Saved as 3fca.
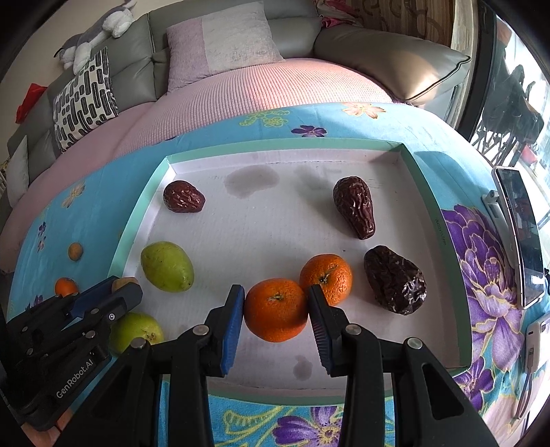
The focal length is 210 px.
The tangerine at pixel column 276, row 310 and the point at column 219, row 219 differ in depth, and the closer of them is the tangerine at pixel column 276, row 310.
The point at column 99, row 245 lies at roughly 212 millimeters from the camera.
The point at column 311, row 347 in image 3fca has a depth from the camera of 131 millimeters.
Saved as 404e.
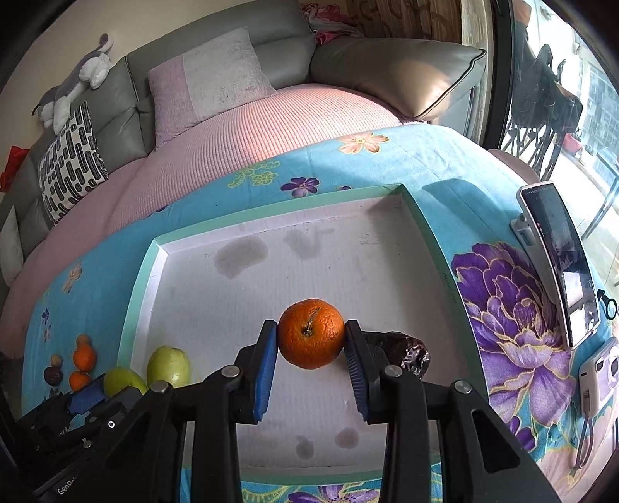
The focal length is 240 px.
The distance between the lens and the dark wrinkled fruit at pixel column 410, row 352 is 126 millimeters.
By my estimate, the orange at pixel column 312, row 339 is 107 millimeters from the camera.
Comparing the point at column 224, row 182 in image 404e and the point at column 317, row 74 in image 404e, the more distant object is the point at column 317, row 74 in image 404e.
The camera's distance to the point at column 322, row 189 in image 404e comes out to 275 millimeters.
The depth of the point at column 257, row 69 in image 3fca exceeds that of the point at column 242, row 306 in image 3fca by 357 millimeters.
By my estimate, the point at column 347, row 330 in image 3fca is 75 millimeters from the camera.
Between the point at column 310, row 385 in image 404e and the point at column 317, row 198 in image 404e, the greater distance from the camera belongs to the point at column 317, row 198 in image 404e.
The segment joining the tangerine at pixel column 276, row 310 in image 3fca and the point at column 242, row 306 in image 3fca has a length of 20 millimeters.
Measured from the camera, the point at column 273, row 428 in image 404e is 141 millimeters away.
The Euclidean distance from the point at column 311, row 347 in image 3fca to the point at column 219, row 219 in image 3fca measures 141 millimeters.
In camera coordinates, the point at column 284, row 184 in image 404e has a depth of 295 millimeters.
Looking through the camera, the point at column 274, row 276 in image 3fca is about 162 millimeters away.
